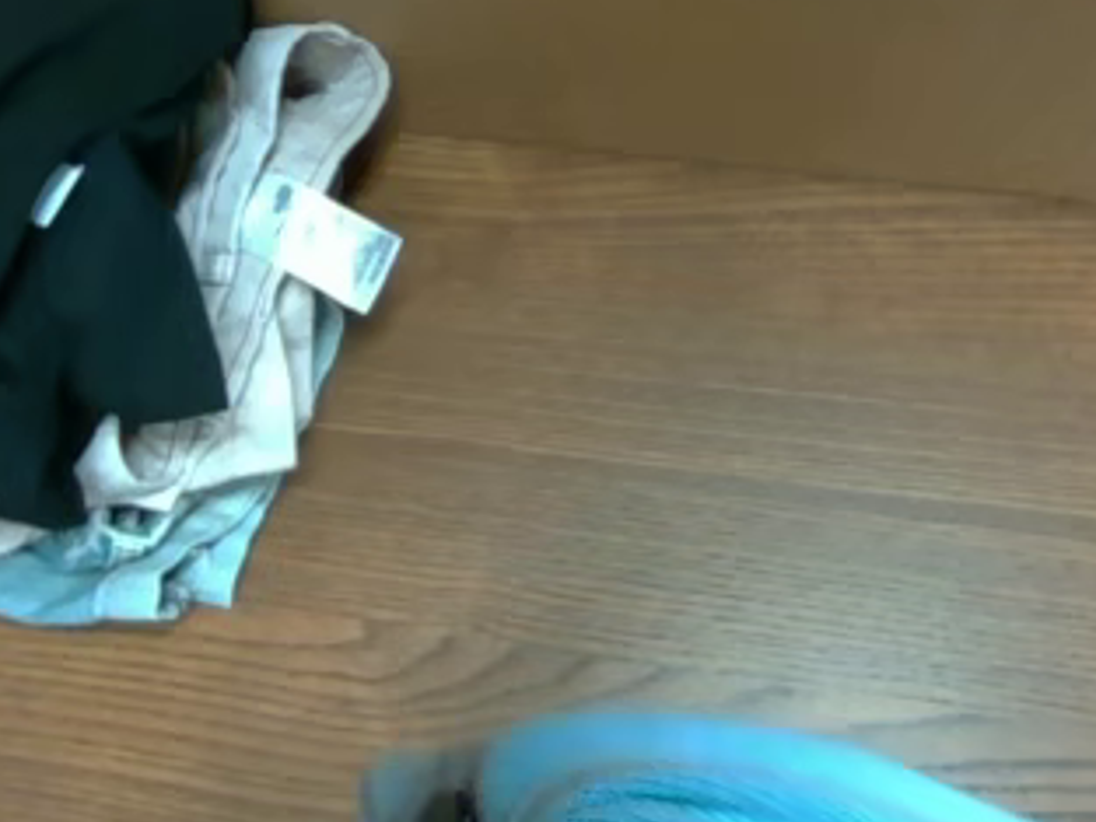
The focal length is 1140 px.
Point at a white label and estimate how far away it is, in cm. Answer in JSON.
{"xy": [337, 250], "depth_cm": 48.6}
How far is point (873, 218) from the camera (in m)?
0.559
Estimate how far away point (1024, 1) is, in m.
0.422
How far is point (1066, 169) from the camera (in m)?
0.527
